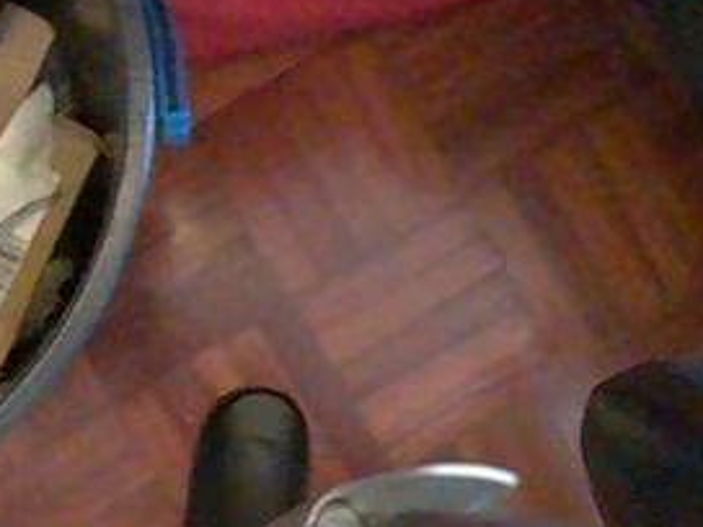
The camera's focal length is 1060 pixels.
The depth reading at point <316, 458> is 25.2 in.
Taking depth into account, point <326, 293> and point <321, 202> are 2.2 in apart.
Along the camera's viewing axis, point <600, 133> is 26.8 in out.
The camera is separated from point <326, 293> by 25.3 in.
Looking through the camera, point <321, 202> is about 25.3 in away.
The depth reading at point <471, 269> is 25.9 in.
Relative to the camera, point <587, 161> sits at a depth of 26.7 in.
